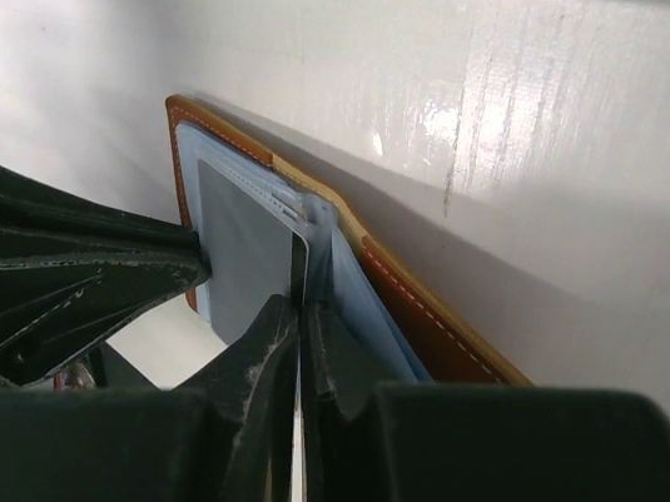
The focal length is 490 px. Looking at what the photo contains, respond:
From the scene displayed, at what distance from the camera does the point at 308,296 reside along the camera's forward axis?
0.457 feet

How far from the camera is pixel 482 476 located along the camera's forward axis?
0.030 m

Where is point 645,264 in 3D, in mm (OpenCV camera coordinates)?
(62, 3, 100)

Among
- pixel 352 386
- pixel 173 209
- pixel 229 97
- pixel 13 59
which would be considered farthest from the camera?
pixel 13 59

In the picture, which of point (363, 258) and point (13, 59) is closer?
point (363, 258)

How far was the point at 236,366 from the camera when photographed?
0.087m

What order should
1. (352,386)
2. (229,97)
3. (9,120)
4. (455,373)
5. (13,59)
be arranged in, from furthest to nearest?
(9,120) > (13,59) > (229,97) > (455,373) > (352,386)

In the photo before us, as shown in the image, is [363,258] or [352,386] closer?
[352,386]

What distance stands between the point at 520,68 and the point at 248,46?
8.2 centimetres

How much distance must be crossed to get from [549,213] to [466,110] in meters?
0.029

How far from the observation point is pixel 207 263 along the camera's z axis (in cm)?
19.2

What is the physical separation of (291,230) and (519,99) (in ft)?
0.223

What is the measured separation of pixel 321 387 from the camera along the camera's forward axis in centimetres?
7.8

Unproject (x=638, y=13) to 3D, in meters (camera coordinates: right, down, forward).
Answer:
(0.052, -0.041, 0.086)

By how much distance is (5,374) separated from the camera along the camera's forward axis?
16.5 centimetres

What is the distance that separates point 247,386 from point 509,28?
0.085 metres

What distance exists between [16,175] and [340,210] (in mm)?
117

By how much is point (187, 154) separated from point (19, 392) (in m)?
0.151

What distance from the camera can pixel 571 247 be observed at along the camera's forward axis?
0.108 metres

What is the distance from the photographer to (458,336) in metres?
0.114

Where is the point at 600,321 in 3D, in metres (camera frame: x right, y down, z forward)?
(0.058, 0.015, 0.110)

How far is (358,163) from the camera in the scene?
0.446 ft

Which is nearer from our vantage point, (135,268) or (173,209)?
(135,268)
